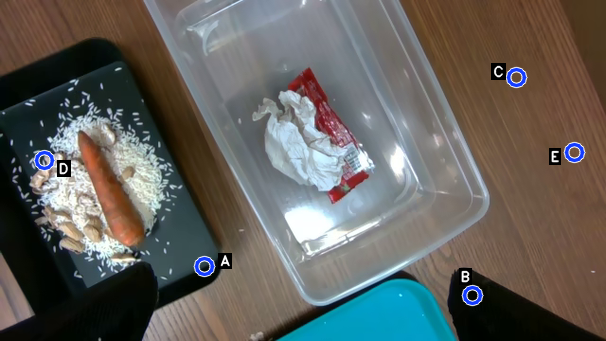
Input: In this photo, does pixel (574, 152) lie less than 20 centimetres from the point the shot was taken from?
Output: no
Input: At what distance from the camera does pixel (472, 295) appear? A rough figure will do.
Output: The depth is 8 centimetres.
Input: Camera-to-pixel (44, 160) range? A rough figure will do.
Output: Roughly 33 centimetres from the viewpoint.
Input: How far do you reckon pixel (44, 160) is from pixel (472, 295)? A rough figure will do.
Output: About 41 centimetres apart.
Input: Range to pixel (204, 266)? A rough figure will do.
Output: I'd say 35 centimetres.
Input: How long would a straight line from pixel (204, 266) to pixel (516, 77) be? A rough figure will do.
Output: I get 44 centimetres.
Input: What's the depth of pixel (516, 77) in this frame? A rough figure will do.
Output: That's 38 centimetres.
